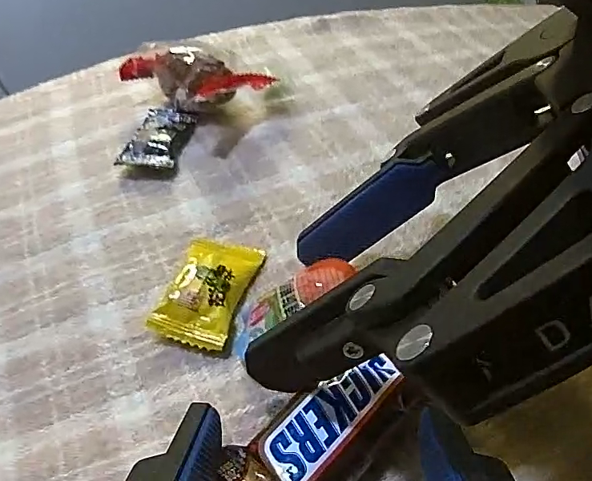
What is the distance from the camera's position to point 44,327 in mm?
166

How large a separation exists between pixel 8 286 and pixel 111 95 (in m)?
0.141

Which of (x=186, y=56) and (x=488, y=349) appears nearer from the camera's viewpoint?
(x=488, y=349)

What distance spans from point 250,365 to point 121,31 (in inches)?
26.56

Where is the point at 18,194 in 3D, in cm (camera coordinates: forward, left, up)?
(21.5, 13.7, 2.5)

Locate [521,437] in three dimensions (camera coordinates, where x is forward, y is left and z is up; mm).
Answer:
(138, -73, -63)

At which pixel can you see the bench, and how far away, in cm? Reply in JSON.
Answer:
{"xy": [50, 331], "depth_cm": 16.4}

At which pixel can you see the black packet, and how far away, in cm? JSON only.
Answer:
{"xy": [157, 141], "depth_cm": 22.5}

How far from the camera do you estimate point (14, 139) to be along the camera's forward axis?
24.6cm

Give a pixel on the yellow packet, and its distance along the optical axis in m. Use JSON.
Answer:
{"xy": [207, 295], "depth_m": 0.167}

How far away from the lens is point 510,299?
0.062 metres

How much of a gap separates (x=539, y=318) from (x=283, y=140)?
0.195 m

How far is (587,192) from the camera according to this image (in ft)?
0.199

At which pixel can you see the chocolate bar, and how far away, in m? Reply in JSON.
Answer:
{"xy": [321, 447], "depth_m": 0.119}

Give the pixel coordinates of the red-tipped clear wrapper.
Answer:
[193,74]

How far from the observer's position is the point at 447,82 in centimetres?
29.2

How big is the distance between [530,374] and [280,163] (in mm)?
180

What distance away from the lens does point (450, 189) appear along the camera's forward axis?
0.220 m

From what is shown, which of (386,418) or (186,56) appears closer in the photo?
(386,418)

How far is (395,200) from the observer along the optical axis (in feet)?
0.508

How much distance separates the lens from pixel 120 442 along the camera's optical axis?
13.5cm

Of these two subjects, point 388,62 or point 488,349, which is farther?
point 388,62
